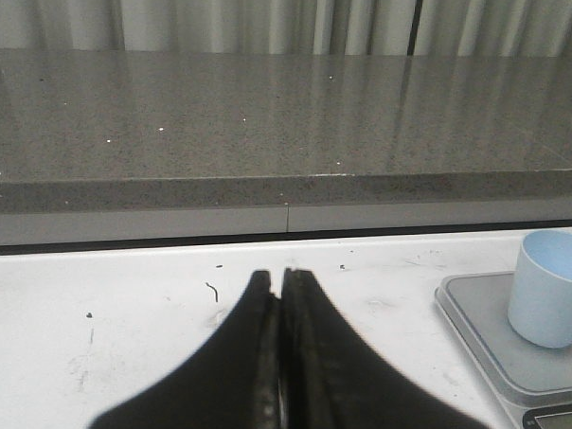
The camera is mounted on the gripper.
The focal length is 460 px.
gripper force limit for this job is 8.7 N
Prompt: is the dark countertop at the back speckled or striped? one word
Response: Speckled

Prompt: What depth does the camera see the point at (276, 394) at in cm?
Response: 7.3

Prompt: Does the point at (255, 312) lie farther from the camera than the scale located at (483, 343)?
Response: no

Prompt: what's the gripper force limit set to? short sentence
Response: The gripper force limit is 8.7 N.

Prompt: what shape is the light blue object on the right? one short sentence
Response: It's roughly cylindrical, like a cup.

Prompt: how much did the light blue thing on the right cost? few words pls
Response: Can't tell from the photo.

